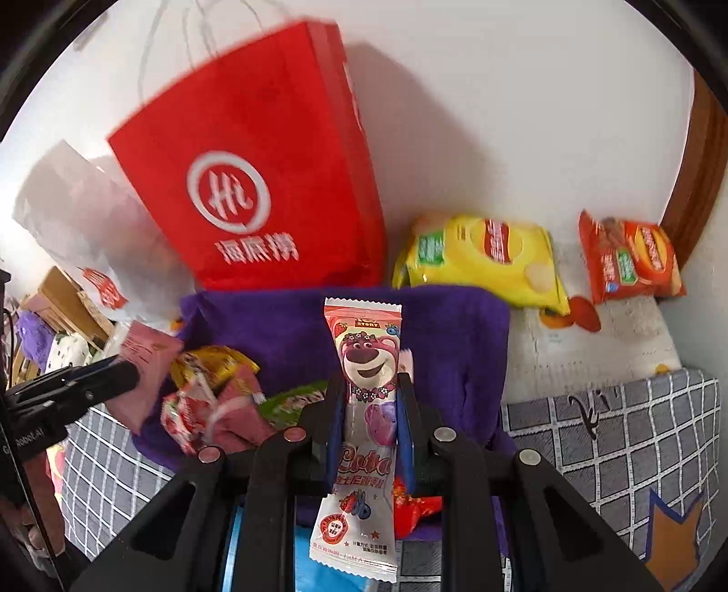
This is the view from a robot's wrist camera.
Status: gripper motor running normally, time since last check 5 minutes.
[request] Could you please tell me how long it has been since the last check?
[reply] It has been 5 minutes.
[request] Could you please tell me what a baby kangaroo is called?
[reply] A baby kangaroo is called a joey.
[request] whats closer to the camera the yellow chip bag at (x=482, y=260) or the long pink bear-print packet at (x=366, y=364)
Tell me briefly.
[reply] the long pink bear-print packet
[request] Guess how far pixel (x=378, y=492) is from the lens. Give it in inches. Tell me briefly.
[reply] Its depth is about 3.5 inches.
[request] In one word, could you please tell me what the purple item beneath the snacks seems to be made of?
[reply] Fabric.
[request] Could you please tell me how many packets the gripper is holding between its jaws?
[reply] The gripper is holding one packet.
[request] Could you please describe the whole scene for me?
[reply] A gripper is holding a long packet with a cartoon bear on it, above a purple cloth with several colourful snack packets. Behind it are a red bag with a round white logo, a white bag and some more snack packets against a pale wall. A grey checked fabric covers the surface around the cloth.
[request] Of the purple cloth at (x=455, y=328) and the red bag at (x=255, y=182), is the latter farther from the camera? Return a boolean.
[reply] False
